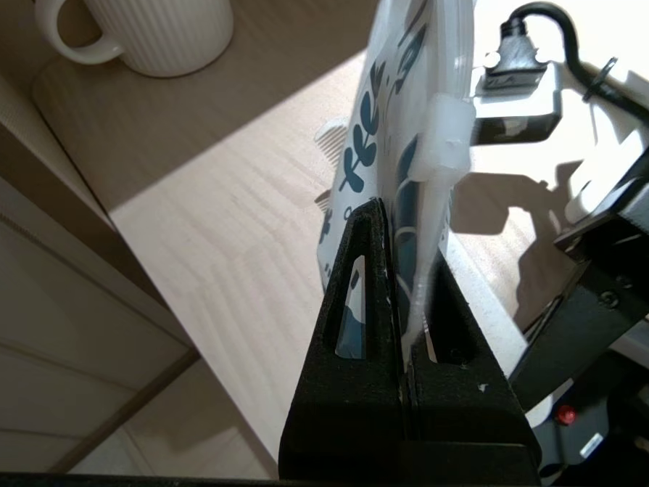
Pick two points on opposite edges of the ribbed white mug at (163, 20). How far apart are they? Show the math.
Physical span ≈ 12.1 cm
Edge pixels: (36, 20), (232, 20)
Apparent span = 232 − 36 = 196 px
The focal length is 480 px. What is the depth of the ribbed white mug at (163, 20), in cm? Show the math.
Distance from the camera = focal length × physical span ÷ apparent span = 480 × 12.1 ÷ 196 = 29.6 cm
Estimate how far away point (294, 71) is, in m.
0.332
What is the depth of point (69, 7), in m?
0.318
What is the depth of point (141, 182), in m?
0.304
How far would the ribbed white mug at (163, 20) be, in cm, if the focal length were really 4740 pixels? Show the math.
Distance from the camera = focal length × physical span ÷ apparent span = 4740 × 12.1 ÷ 196 = 292.6 cm
